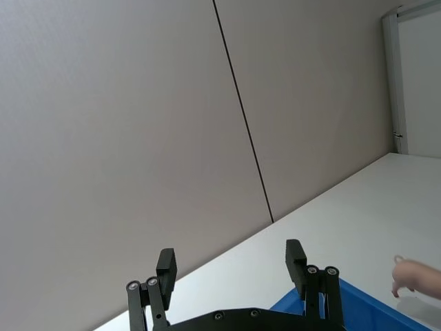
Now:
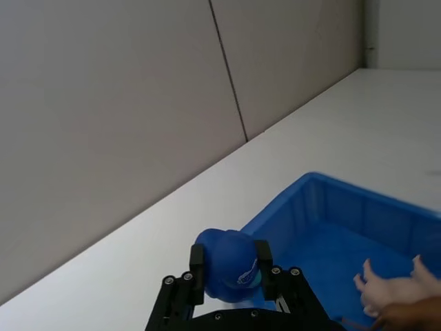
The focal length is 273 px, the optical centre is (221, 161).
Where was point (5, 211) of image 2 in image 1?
[53, 276]
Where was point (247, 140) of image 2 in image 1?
[272, 221]
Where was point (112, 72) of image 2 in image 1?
[155, 162]
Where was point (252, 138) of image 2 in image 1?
[278, 219]
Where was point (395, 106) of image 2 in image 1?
[422, 198]
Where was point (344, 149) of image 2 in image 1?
[366, 242]
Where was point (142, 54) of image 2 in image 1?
[181, 147]
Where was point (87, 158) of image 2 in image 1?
[125, 234]
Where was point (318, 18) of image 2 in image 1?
[342, 110]
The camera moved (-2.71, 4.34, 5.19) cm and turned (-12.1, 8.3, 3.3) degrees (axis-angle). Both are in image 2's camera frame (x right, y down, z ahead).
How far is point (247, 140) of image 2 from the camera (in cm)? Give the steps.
In image 1: (272, 221)
Lens distortion: small
Without the rotation = (272, 221) rotated by (12.1, -8.3, -3.3) degrees = (233, 160)
Disparity in y = 160 - 140 = 20 px
Pixels from centre = 160 - 161 = -1 px
Depth = (focal length * move down - pixels from centre * move ahead) / disparity = (273 * 4.34 - (-1) * 5.19) / 20 = (1184.82 - (-5.19)) / 20 = 1190.01 / 20 = 59.5 cm
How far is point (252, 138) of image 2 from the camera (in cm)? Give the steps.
In image 1: (278, 219)
Lens distortion: small
Without the rotation = (278, 219) rotated by (12.1, -8.3, -3.3) degrees = (238, 158)
Disparity in y = 158 - 138 = 20 px
Pixels from centre = 158 - 161 = -3 px
Depth = (focal length * move down - pixels from centre * move ahead) / disparity = (273 * 4.34 - (-3) * 5.19) / 20 = (1184.82 - (-15.57)) / 20 = 1200.39 / 20 = 60.0 cm
